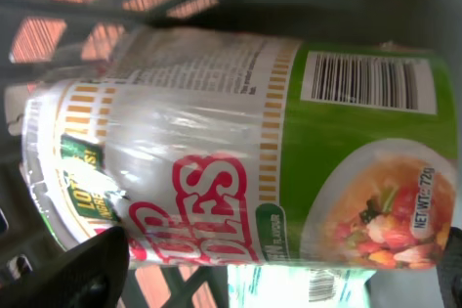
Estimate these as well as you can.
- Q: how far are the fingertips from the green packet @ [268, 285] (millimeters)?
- 62 millimeters
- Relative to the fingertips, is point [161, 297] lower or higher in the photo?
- lower
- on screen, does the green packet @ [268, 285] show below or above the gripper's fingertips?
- below
